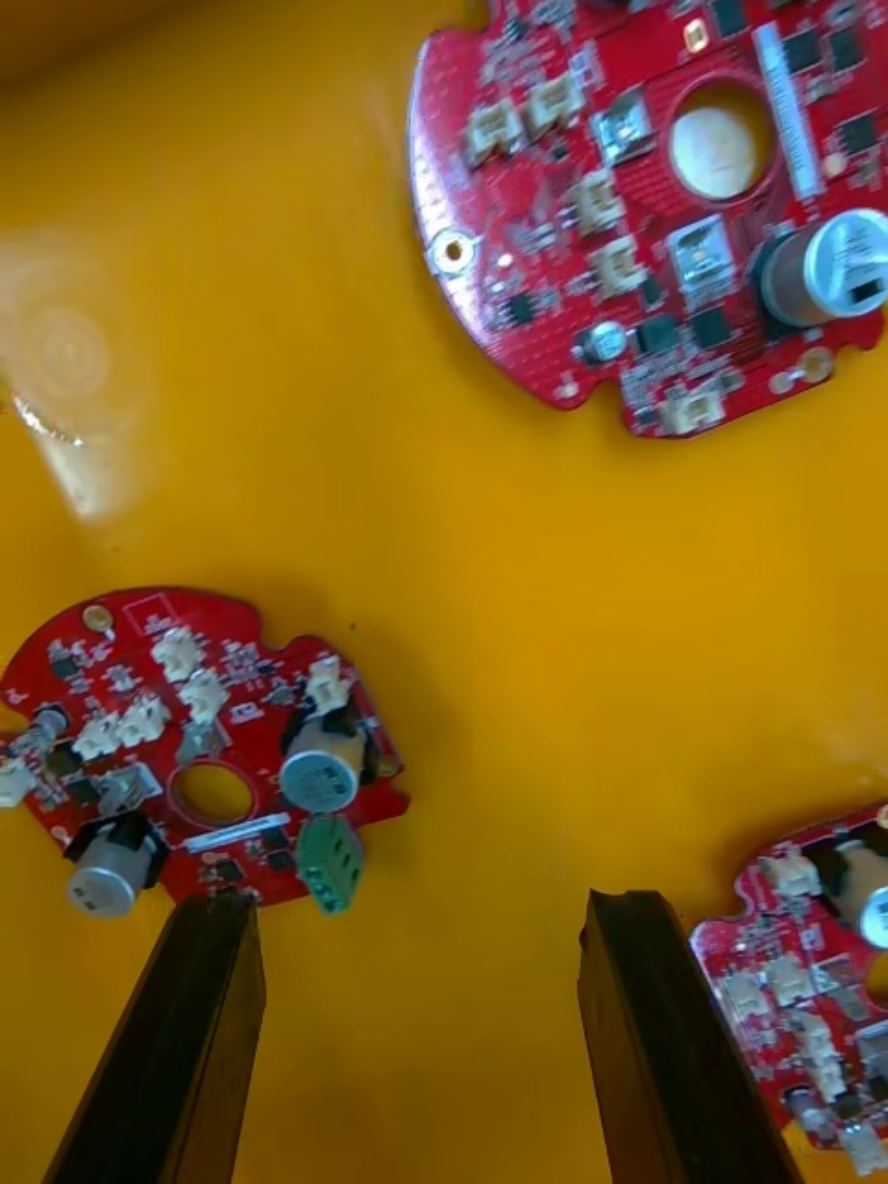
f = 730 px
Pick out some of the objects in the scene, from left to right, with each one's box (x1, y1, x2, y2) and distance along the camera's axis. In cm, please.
red circuit board: [0, 586, 409, 905]; 15.4 cm
red circuit board: [409, 0, 888, 437]; 12.6 cm
red circuit board: [690, 805, 888, 1147]; 16.2 cm

